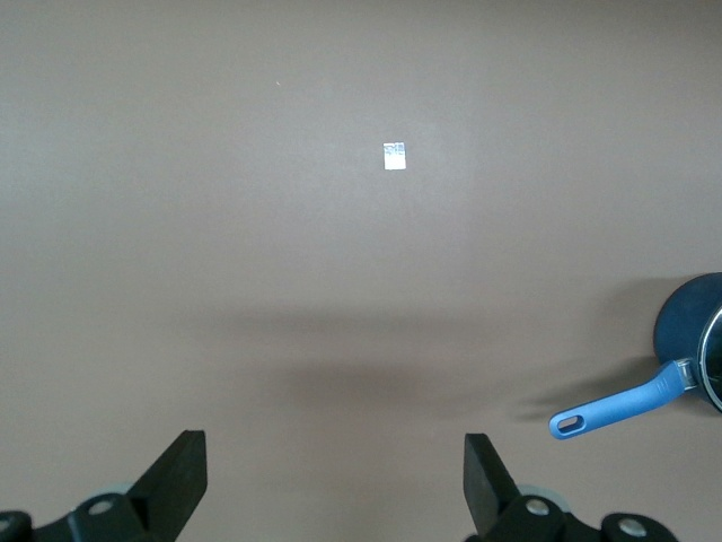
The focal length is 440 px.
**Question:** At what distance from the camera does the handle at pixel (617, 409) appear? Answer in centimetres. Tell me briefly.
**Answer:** Around 45 cm.

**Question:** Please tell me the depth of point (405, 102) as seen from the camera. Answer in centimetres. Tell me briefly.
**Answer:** Somewhere near 50 cm.

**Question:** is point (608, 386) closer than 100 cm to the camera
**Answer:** yes

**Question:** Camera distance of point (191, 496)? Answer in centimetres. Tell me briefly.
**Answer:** Looks like 14 cm.

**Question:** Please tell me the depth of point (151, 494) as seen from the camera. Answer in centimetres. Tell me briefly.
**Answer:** 11 cm from the camera.

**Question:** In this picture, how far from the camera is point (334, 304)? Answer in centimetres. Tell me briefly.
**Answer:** Maybe 54 cm.

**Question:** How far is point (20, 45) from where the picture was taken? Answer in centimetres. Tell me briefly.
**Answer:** Around 50 cm.

